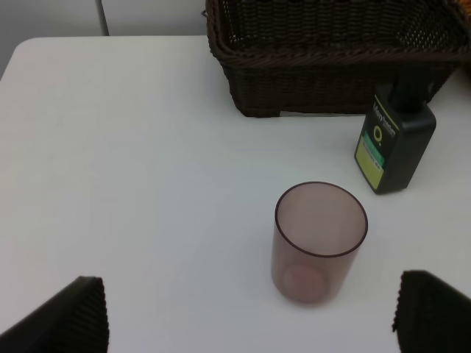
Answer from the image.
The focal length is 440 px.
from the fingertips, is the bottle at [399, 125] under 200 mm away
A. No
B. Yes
A.
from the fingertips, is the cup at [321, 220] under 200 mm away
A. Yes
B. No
B.
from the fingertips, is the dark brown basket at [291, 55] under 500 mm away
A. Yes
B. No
A.
